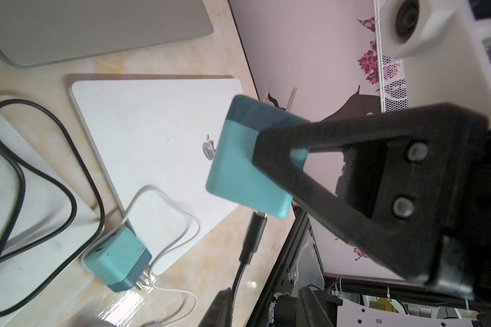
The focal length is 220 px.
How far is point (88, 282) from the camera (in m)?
0.214
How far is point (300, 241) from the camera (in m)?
0.672
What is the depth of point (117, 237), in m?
0.219
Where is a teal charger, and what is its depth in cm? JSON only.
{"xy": [118, 261], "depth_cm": 21.1}
